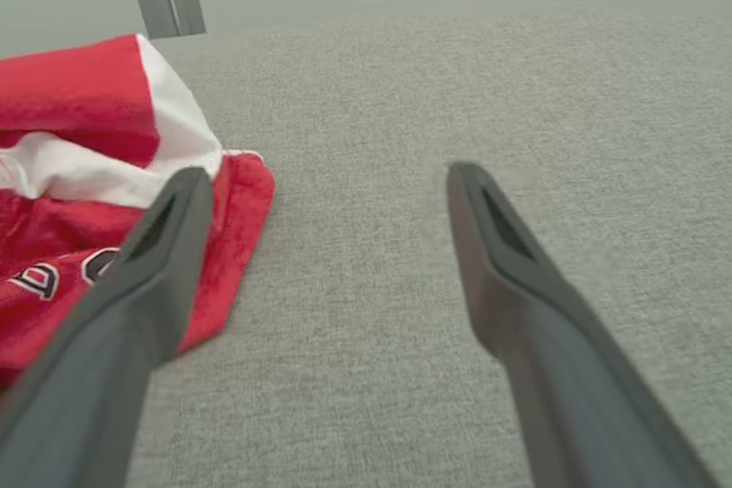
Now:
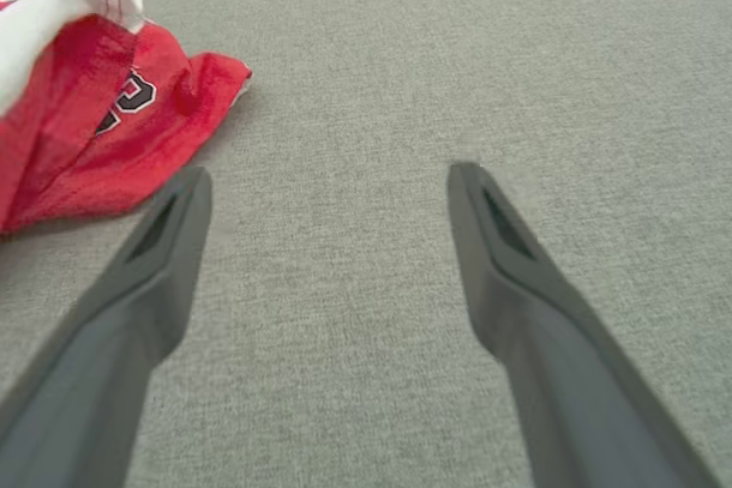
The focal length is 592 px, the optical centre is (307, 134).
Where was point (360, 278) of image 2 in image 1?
[381, 391]
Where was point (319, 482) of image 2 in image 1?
out of view
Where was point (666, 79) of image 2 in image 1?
[697, 161]
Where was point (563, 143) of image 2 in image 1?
[592, 234]
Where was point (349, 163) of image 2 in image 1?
[368, 253]
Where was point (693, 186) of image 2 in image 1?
out of view
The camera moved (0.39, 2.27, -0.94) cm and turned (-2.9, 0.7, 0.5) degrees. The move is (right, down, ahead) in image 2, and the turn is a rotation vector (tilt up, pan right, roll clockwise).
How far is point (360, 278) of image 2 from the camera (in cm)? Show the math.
Match in image 1: (381, 391)
Lens distortion: small
Corrected for the turn = (381, 391) rotated by (2.9, -0.7, -0.5) degrees = (374, 355)
Disparity in y = 355 − 278 = 77 px
Pixels from centre = 355 − 134 = 221 px
Depth = (focal length × move down − pixels from centre × move ahead) ÷ disparity = (592 × 2.27 − 221 × (-0.94)) ÷ 77 = (1343.84 − (-207.74)) ÷ 77 = 1551.58 ÷ 77 = 20.2 cm
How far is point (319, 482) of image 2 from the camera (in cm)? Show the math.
Match in image 1: out of view, so can't triangulate
Depth ≈ 15.7 cm
